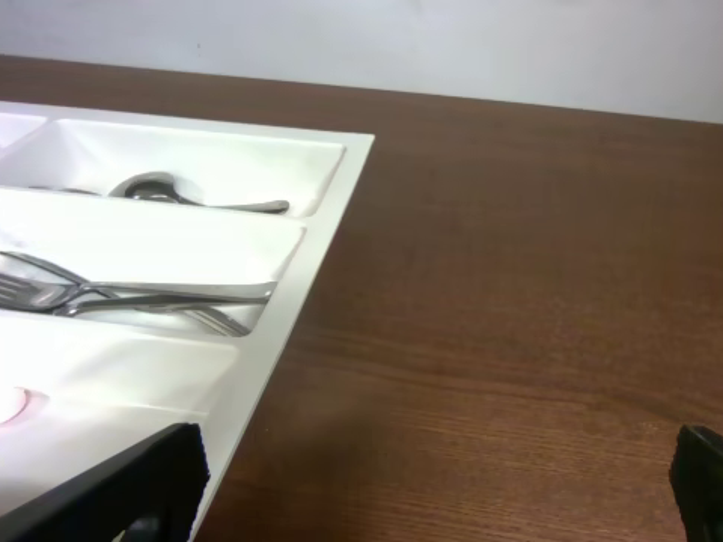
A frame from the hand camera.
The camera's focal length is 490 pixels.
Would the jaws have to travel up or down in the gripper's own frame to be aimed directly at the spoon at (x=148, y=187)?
Down.

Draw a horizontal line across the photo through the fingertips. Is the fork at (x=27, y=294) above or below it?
Above.

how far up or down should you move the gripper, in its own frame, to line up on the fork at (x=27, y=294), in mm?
72 millimeters down.

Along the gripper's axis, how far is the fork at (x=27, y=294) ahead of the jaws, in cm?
20.1 centimeters.

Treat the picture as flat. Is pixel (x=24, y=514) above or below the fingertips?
Below.

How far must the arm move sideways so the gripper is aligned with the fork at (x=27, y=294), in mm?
261 millimeters to the left.

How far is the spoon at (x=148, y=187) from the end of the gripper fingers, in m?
0.387 meters.

